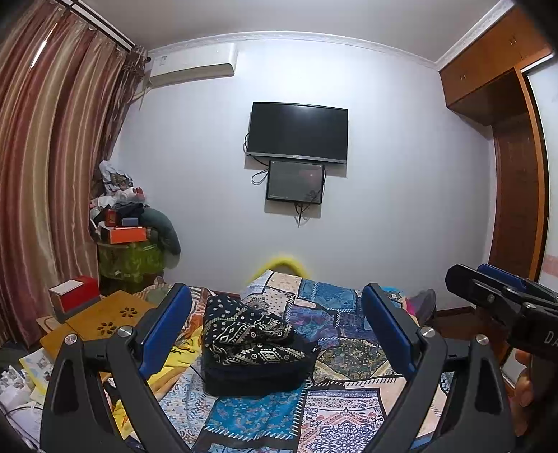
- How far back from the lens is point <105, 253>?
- 1.24 m
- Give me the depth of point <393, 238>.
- 1.58 m
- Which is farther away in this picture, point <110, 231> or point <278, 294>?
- point <110, 231>
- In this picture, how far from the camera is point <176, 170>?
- 1.62 m
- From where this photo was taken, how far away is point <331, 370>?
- 0.46 m
